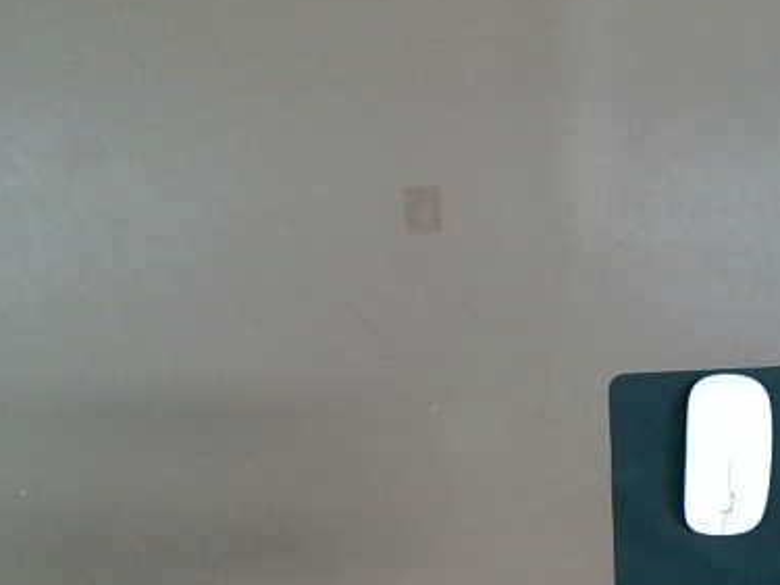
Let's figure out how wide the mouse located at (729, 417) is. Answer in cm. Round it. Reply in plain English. The span of the mouse located at (729, 417) from edge to edge is 6 cm.
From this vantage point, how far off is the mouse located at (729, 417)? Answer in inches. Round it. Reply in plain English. The mouse located at (729, 417) has a depth from the camera of 22 in.
